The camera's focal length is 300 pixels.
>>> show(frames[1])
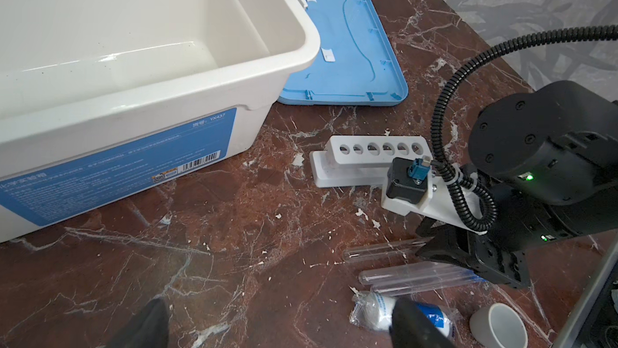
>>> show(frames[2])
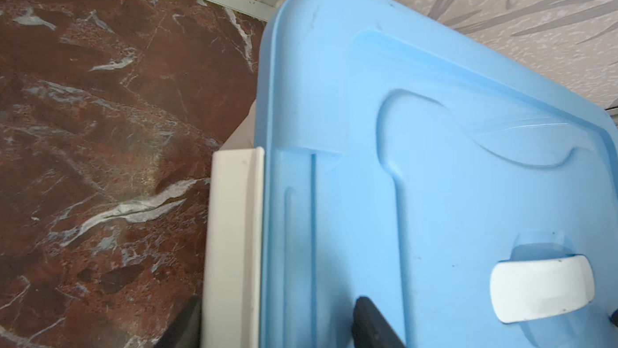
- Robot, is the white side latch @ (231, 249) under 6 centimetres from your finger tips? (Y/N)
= Y
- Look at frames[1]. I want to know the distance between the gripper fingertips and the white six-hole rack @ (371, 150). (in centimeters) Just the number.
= 30.8
